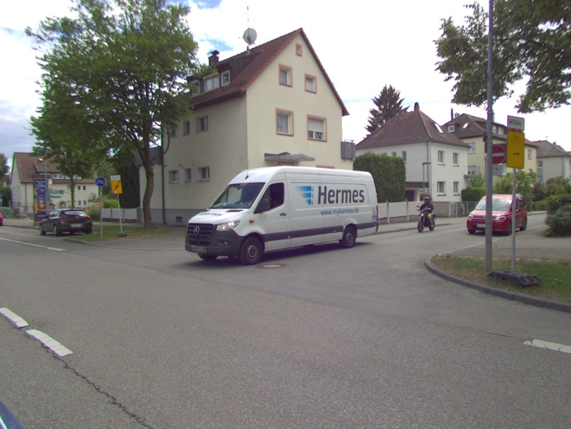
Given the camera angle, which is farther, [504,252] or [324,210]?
[324,210]

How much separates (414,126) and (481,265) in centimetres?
3227

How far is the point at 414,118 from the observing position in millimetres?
39512

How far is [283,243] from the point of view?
11361mm

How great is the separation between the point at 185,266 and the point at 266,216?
2383mm

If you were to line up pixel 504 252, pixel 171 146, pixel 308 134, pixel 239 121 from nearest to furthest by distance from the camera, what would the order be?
pixel 504 252, pixel 239 121, pixel 308 134, pixel 171 146

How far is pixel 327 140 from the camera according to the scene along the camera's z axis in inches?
1007

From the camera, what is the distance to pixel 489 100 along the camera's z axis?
7608 mm

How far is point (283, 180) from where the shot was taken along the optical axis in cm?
1150

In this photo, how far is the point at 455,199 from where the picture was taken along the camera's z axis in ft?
127

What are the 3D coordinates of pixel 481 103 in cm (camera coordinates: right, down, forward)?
(442, -244, 893)

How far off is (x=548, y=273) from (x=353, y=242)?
22.5 feet

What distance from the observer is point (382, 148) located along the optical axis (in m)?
38.5

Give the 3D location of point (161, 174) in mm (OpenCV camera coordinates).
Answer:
(-8190, -2573, 28241)

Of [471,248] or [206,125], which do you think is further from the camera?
[206,125]

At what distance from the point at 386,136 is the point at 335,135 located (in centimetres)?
1553

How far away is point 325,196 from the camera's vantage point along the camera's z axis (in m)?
12.7

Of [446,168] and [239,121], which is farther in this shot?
[446,168]

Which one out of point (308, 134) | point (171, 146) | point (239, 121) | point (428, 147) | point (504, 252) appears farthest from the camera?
point (428, 147)

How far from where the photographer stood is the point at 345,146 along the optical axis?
87.3 ft

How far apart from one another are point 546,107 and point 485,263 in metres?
4.53

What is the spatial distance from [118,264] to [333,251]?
6116 mm

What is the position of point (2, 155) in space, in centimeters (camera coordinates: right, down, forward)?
(-3846, -782, 5948)
